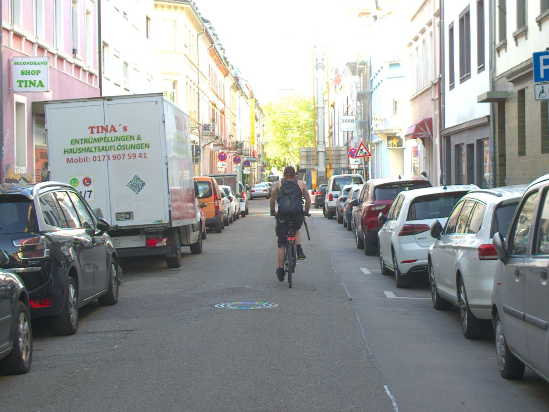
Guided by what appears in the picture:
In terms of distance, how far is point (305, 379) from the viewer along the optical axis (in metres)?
9.02

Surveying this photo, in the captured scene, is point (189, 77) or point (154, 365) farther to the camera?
point (189, 77)

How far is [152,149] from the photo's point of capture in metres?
21.1

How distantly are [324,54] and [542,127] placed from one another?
52345 mm

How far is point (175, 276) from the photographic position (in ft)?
64.8

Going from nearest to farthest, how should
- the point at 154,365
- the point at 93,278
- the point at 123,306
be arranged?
the point at 154,365
the point at 93,278
the point at 123,306

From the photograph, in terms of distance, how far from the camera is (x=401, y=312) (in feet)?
45.0

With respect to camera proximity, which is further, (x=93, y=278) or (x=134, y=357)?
(x=93, y=278)

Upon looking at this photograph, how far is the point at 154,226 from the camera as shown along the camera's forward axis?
2117 cm

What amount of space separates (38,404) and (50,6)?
939 inches

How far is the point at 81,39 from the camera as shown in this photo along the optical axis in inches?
1361

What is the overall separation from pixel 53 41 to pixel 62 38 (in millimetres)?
1845

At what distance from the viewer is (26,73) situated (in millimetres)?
26853

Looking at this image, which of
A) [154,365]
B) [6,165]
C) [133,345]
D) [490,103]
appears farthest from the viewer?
[490,103]

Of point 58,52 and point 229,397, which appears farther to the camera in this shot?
point 58,52

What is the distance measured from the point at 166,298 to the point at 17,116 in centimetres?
1236

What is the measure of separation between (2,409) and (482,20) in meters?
28.9

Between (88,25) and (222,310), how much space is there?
2358 cm

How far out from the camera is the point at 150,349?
1082cm

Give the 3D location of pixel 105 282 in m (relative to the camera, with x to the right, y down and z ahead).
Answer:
(-2.01, 0.90, 13.98)

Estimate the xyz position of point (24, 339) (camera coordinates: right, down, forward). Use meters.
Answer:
(-2.03, 1.08, 9.59)

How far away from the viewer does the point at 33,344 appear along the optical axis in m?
9.89

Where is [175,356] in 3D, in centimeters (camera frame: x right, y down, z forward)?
(-86, 130, 1024)
